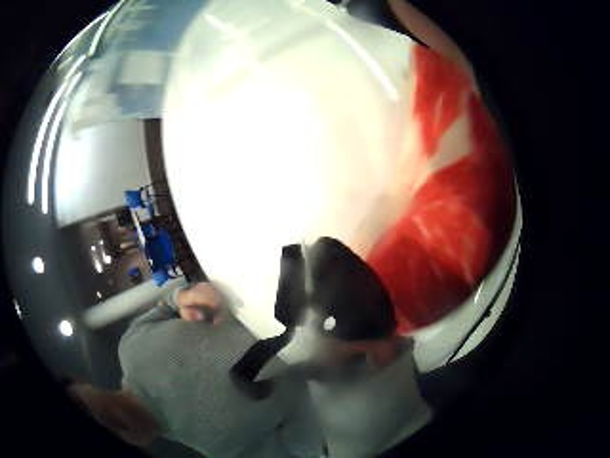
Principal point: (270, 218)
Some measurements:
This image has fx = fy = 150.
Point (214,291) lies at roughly 0.300 m from the camera.
